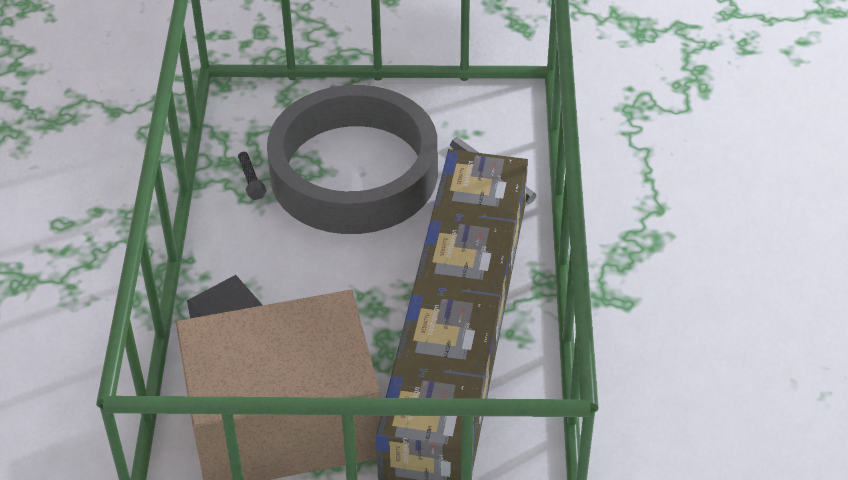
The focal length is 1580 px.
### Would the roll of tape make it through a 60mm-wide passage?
No.

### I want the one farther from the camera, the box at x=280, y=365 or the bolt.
The bolt.

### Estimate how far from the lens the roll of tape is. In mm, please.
About 835mm.

